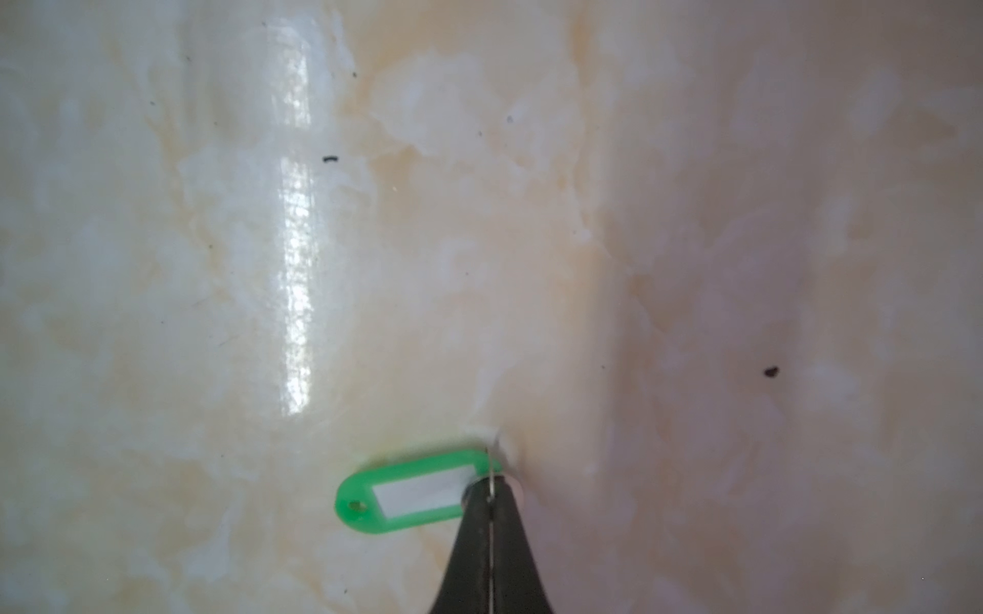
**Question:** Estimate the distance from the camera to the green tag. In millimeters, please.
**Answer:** approx. 101 mm

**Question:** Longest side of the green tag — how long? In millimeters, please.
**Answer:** approx. 44 mm

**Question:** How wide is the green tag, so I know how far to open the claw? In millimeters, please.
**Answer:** approx. 20 mm

